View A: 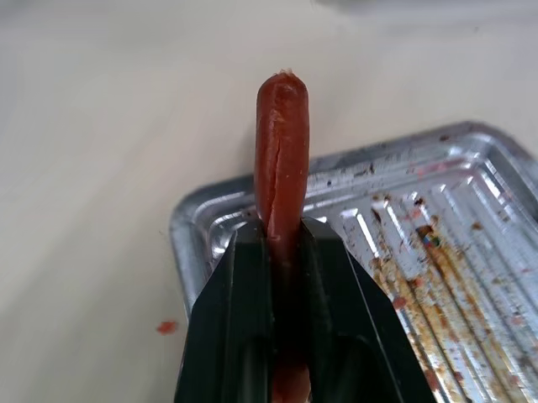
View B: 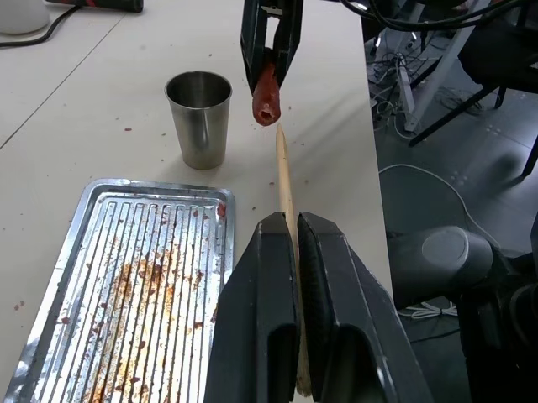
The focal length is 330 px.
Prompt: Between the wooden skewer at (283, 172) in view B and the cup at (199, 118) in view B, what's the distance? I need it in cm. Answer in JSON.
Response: {"estimate_cm": 18.3}

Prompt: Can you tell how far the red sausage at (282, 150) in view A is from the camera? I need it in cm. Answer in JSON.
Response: {"estimate_cm": 8.6}

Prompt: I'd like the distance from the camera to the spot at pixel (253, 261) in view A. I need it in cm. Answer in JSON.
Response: {"estimate_cm": 7.0}

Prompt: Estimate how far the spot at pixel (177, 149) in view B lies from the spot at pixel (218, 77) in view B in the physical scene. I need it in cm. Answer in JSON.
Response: {"estimate_cm": 9.1}

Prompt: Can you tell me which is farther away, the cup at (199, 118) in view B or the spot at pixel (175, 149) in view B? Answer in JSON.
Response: {"estimate": "spot at pixel (175, 149) in view B"}

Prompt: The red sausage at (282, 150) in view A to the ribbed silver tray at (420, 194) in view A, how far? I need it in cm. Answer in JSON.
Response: {"estimate_cm": 7.0}

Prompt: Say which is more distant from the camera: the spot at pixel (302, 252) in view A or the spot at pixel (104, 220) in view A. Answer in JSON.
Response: {"estimate": "spot at pixel (104, 220) in view A"}

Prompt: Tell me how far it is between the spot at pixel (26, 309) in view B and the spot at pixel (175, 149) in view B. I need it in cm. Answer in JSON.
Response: {"estimate_cm": 19.4}

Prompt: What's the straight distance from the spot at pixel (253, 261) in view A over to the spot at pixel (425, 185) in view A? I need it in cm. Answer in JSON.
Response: {"estimate_cm": 9.1}

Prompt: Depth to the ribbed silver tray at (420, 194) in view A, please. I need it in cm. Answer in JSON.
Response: {"estimate_cm": 12.8}

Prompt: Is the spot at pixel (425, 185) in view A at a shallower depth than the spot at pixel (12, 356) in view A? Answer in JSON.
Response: {"estimate": false}

